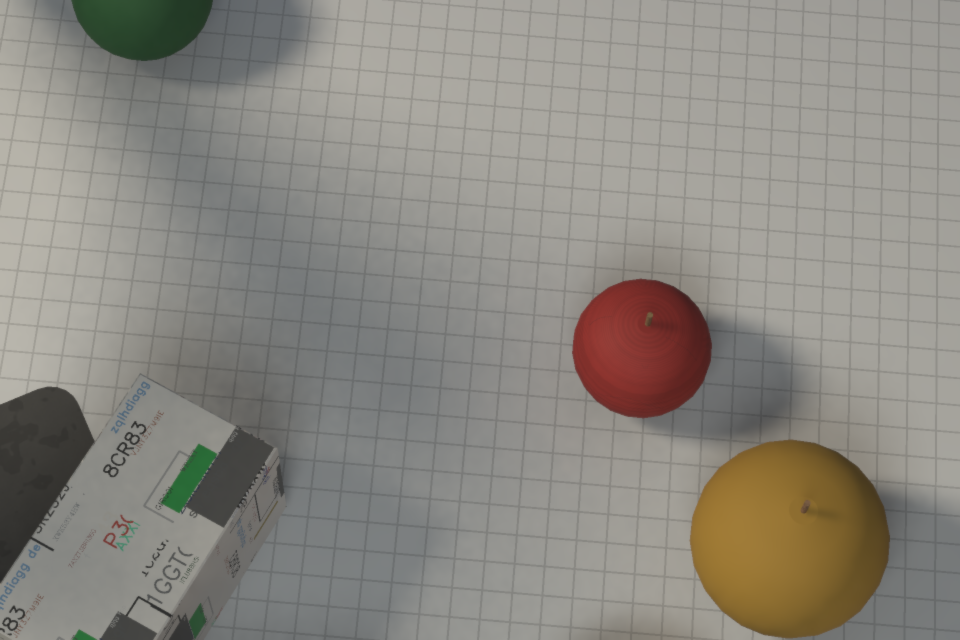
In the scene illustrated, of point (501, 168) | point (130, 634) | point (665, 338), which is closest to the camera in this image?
point (130, 634)

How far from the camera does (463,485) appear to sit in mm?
1050

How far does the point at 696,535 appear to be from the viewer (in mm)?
994

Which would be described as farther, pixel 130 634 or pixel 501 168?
pixel 501 168

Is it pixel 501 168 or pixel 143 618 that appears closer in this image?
pixel 143 618

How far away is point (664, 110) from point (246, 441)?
28.4cm

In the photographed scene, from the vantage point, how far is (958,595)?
1.04m

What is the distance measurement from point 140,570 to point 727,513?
0.795 feet

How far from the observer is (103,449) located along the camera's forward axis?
967 mm

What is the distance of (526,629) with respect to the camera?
3.363 ft

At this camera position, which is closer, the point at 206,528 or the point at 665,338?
the point at 206,528

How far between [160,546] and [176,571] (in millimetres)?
13

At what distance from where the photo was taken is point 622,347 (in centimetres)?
101.9

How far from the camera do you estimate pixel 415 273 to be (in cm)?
108.9

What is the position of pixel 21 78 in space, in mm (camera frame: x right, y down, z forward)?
(-219, -115, 1122)

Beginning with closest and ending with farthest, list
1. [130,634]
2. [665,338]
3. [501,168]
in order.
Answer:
1. [130,634]
2. [665,338]
3. [501,168]

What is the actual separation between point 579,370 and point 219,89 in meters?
0.23

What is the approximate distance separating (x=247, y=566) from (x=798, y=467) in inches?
9.59

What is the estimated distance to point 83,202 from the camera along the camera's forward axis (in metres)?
1.10

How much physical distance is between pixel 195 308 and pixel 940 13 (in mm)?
390

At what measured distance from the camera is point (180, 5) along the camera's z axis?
1.08 metres

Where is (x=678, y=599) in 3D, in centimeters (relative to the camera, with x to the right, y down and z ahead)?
(8.7, 12.3, 103.2)

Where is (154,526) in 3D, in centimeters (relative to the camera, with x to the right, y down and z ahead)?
(-13.2, 8.4, 95.5)
